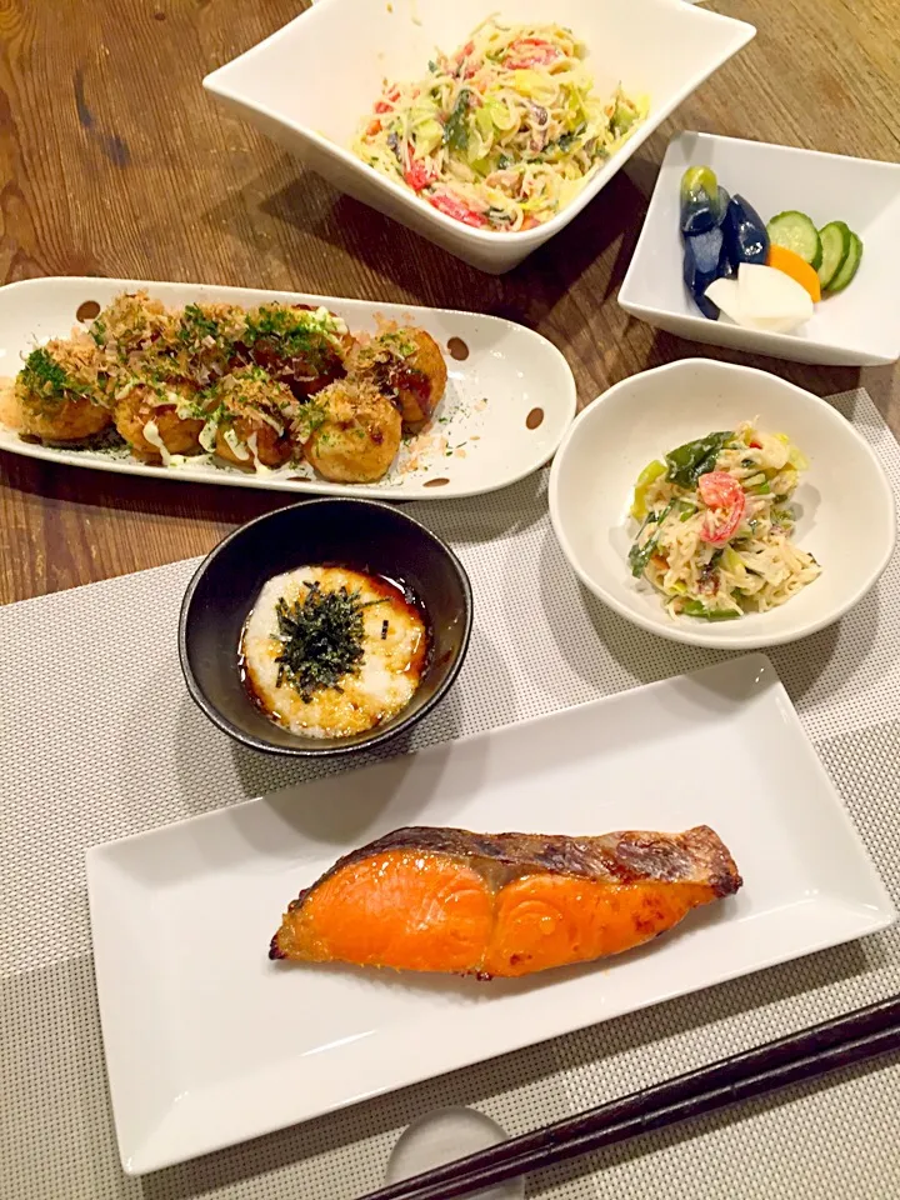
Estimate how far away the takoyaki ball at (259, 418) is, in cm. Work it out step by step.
Edge pixels: (253, 366), (253, 470)
Real span ≈ 4.9 cm
Span in pixels = 470 - 366 = 104 px
Focal length ≈ 1010 px
Depth = focal length × real span / span in pixels = 1010 × 4.9 / 104 = 47.6 cm
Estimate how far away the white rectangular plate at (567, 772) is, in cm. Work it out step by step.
Edge pixels: (101, 1025), (832, 781)
Real span ≈ 29.8 cm
Span in pixels = √((832 - 101)² + (1025 - 781)²) = 771 px
Depth = focal length × real span / span in pixels = 1010 × 29.8 / 771 = 39.0 cm
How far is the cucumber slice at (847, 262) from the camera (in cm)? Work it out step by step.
Edge pixels: (856, 234), (829, 296)
Real span ≈ 3.4 cm
Span in pixels = √((856 - 829)² + (296 - 234)²) = 68 px
Depth = focal length × real span / span in pixels = 1010 × 3.4 / 68 = 50.5 cm
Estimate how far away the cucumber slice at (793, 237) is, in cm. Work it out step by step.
Edge pixels: (766, 224), (821, 254)
Real span ≈ 3.2 cm
Span in pixels = √((821 - 766)² + (254 - 224)²) = 63 px
Depth = focal length × real span / span in pixels = 1010 × 3.2 / 63 = 51.3 cm
